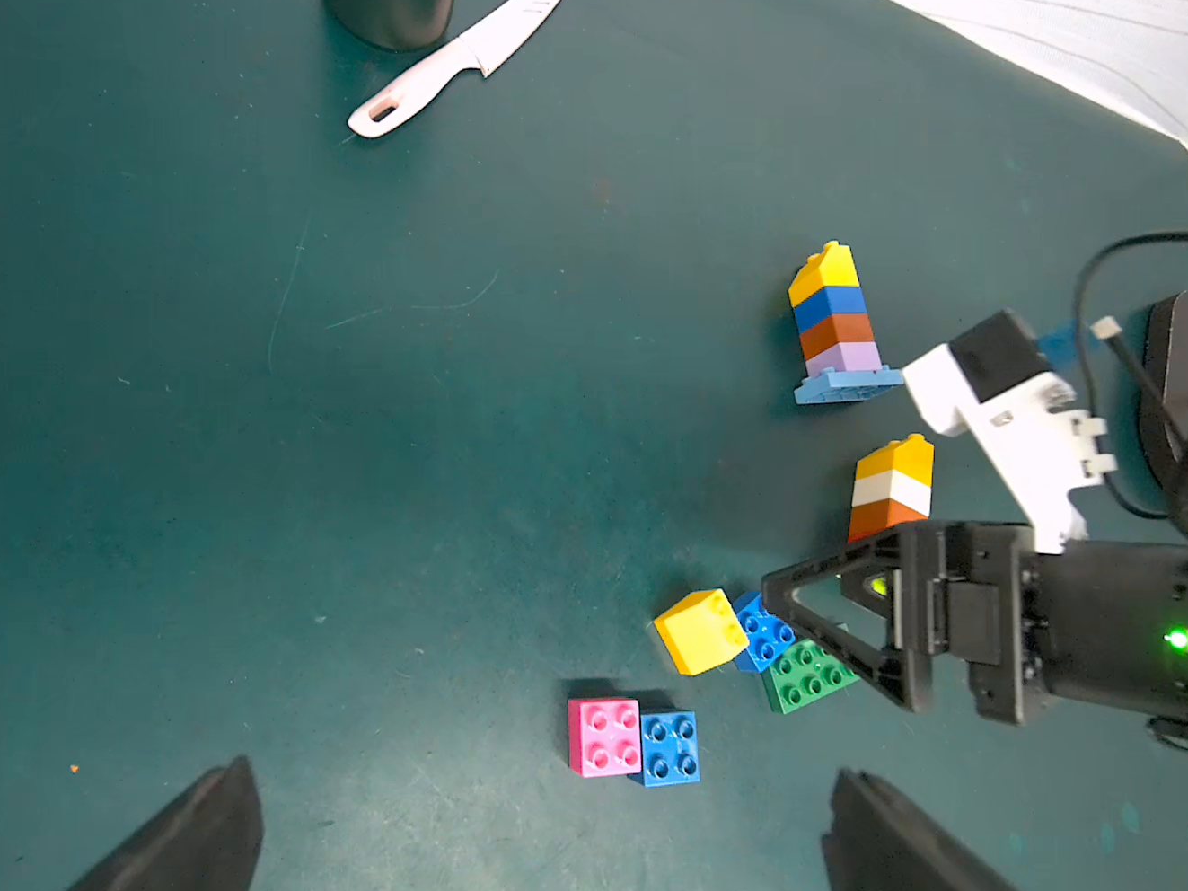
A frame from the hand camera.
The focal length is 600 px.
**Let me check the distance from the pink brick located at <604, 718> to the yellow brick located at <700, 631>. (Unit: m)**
Looks like 0.066 m.

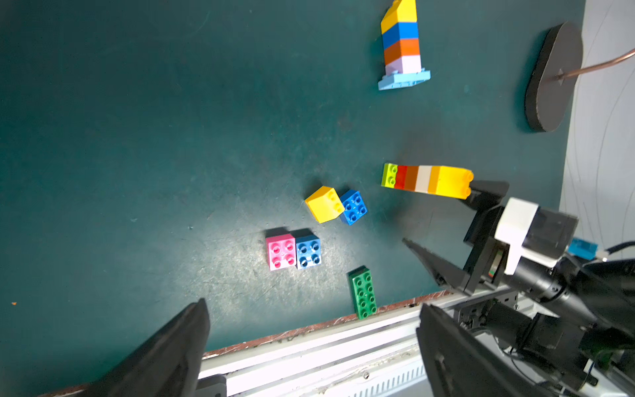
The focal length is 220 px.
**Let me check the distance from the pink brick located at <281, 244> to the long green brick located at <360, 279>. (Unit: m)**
Looks like 0.134 m.

